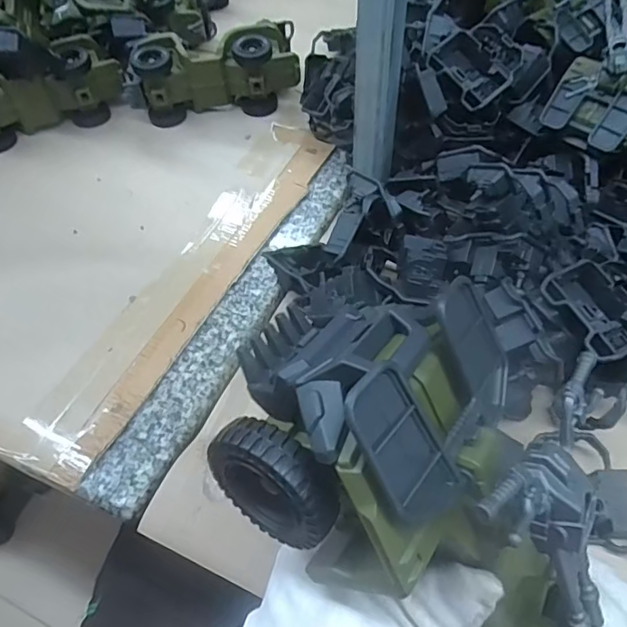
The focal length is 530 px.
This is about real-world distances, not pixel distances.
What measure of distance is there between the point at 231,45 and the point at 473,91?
29.3 centimetres

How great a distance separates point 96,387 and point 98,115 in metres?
0.398

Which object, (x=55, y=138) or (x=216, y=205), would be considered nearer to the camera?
(x=216, y=205)

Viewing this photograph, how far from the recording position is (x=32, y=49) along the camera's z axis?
21.87 inches

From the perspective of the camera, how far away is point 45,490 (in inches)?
42.35

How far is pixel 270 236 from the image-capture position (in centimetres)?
52.2

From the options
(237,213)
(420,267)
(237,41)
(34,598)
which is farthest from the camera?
(34,598)

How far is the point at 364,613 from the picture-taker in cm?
17.3

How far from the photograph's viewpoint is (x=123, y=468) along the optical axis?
0.379 m

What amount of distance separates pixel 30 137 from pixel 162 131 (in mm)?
167

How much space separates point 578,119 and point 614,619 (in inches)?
14.96

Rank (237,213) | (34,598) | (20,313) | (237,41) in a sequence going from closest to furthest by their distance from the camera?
(20,313), (237,213), (237,41), (34,598)

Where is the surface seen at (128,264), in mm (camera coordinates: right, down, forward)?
(-173, -46, 491)

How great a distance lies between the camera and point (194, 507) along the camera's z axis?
0.360 meters

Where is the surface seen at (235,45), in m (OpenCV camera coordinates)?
(-0.088, -0.302, 0.592)

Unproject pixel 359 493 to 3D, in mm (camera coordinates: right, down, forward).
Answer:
(12, 46, 134)

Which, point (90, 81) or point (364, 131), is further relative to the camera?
point (90, 81)

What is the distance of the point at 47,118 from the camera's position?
2.107 feet

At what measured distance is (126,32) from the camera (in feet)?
2.119

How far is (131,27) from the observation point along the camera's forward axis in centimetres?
64.5

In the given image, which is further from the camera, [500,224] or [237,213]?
[237,213]

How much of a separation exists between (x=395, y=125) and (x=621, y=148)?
18.6 cm

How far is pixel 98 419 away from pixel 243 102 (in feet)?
1.419
